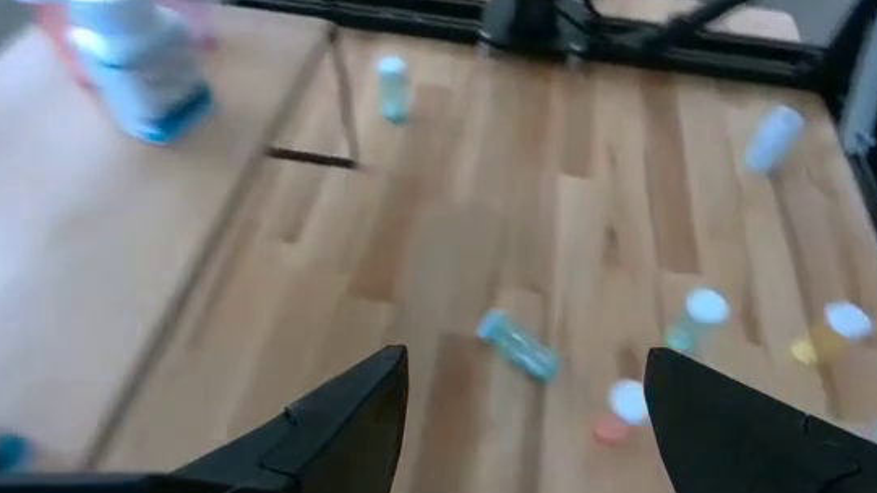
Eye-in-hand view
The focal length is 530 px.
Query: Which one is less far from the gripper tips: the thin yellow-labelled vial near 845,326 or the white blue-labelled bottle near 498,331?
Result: the white blue-labelled bottle
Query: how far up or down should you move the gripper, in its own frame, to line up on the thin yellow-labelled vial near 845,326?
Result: down: 4.2 inches
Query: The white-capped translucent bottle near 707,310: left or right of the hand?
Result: right
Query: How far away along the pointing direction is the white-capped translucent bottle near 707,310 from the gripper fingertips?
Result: about 9.9 inches
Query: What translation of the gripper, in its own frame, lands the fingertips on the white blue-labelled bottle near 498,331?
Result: left: 0.2 inches, down: 4.7 inches and forward: 10.6 inches
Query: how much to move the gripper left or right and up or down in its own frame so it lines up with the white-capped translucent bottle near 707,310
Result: right: 5.7 inches and down: 3.7 inches
